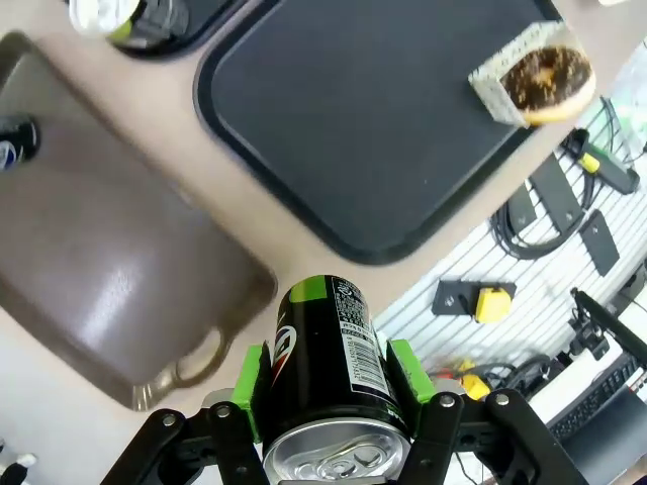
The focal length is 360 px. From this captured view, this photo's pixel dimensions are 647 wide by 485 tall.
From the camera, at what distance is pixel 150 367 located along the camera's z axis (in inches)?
15.73

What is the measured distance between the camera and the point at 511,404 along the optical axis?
3.65 inches

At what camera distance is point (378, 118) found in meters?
0.308

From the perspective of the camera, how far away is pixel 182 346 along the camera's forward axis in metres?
0.390

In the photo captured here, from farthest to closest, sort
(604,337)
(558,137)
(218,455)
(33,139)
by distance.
(604,337) > (558,137) > (33,139) > (218,455)

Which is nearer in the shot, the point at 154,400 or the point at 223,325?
the point at 223,325

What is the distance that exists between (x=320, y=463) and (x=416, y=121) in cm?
29.7

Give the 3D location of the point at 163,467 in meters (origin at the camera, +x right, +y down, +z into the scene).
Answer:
(-0.046, 0.057, 0.082)

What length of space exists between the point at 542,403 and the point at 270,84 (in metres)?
0.845

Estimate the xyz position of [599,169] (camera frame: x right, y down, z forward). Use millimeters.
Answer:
(447, -152, 477)

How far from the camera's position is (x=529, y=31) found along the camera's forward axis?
27.2cm

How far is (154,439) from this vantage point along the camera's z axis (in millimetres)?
86

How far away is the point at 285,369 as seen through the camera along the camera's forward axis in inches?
4.86

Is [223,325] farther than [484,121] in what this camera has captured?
Yes

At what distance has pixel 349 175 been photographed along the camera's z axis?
32.8 cm

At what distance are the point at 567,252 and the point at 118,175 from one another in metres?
0.713

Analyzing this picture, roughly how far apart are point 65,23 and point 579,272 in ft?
2.899
